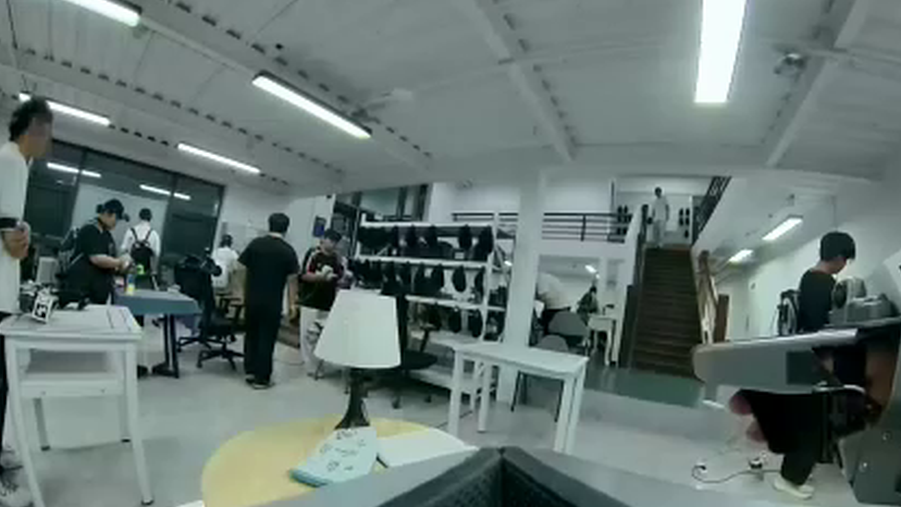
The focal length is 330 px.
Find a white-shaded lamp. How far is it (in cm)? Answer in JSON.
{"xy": [360, 331], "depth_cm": 73.0}
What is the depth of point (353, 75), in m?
2.548
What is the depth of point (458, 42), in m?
2.108
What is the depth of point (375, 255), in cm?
405.6
